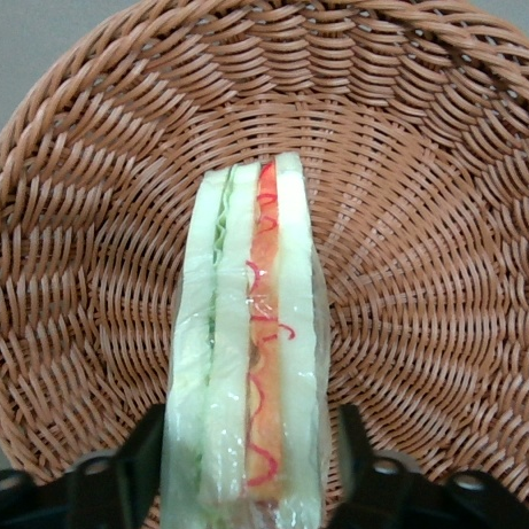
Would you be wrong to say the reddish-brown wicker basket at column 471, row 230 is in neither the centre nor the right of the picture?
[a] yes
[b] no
[a] yes
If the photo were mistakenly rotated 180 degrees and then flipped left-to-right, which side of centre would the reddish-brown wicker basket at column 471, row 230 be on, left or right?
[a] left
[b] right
[b] right
